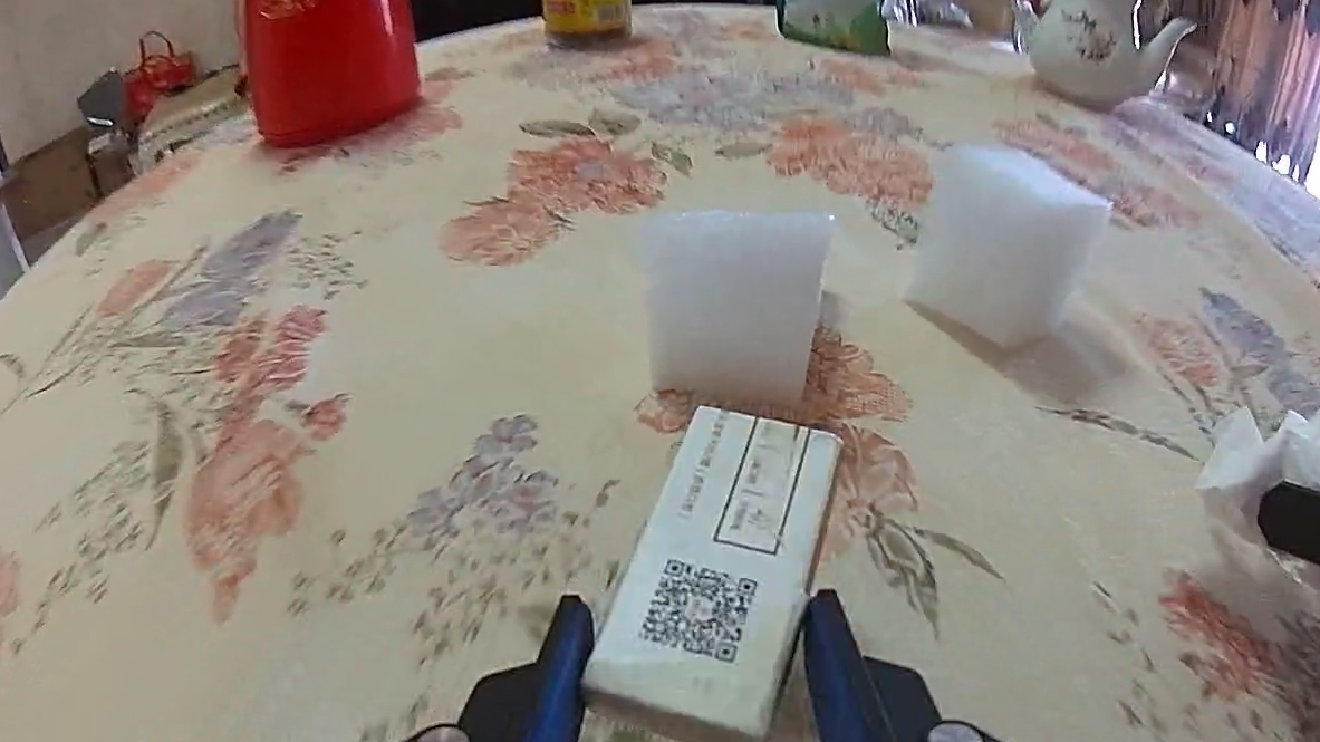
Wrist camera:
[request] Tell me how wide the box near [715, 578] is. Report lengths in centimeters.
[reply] Close to 3.2 centimeters.
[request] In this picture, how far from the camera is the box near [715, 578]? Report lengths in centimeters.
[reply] Approximately 11.8 centimeters.
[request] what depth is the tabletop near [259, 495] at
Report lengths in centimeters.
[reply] Its depth is about 18.5 centimeters.
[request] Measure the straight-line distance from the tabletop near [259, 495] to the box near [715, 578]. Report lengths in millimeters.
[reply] Roughly 157 millimeters.
